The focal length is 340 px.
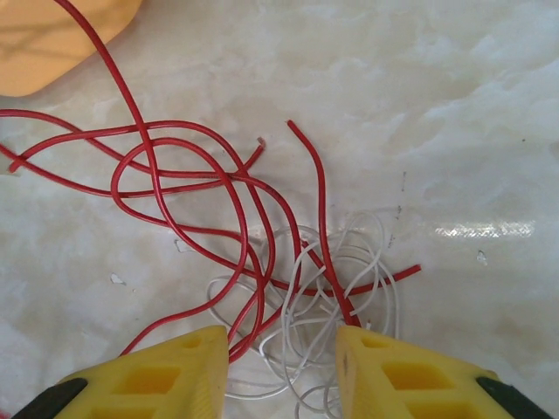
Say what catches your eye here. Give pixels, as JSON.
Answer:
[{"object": "white cable", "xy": [288, 358]}]

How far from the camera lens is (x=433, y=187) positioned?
0.529 feet

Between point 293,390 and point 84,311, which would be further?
point 84,311

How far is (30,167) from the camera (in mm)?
230

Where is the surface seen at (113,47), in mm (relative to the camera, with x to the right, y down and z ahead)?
(-104, -104, 213)

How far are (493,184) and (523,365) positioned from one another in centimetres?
8.1

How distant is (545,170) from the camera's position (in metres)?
0.149

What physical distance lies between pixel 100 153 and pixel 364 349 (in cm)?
20.4

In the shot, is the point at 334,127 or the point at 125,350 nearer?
the point at 334,127

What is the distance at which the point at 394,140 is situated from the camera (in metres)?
0.167

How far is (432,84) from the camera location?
0.162m

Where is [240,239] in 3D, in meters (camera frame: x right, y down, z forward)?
(-0.021, 0.014, 0.187)

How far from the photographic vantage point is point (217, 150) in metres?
0.193

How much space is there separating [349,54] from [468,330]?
145mm

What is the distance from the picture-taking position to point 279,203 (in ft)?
0.585

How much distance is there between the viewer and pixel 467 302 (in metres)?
0.157

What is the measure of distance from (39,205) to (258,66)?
0.566 feet

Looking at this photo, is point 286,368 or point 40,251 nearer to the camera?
point 286,368
